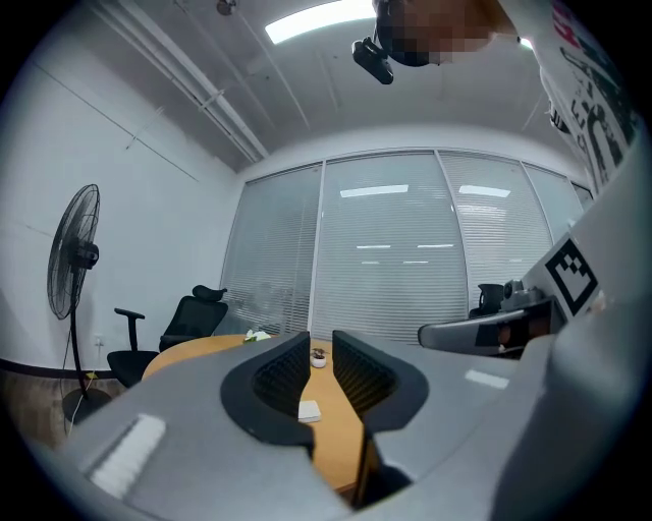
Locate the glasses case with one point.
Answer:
(308, 410)

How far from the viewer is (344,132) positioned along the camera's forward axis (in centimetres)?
148.7

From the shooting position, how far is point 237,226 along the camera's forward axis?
162.1cm

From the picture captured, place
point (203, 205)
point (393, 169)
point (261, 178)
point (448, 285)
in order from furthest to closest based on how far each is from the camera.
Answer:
point (261, 178) > point (203, 205) > point (393, 169) > point (448, 285)

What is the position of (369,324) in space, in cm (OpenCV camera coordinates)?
(32.7, 45.0, 97.1)

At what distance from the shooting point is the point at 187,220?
1.264 m

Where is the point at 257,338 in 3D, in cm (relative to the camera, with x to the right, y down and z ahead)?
(-23.8, 29.9, 50.8)

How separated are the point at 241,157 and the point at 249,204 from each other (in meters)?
1.039

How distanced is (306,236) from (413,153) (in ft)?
4.330

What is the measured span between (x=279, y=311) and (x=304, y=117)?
7.251 feet

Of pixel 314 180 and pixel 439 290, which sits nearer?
pixel 439 290

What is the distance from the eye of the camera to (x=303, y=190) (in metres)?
1.450

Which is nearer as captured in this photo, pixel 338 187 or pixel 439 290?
pixel 439 290

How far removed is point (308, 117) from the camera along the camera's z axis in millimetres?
1786

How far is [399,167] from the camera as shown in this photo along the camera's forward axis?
118.6 cm

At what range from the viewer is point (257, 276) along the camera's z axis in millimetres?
1360

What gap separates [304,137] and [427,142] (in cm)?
145.3

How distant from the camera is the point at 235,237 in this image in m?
1.584
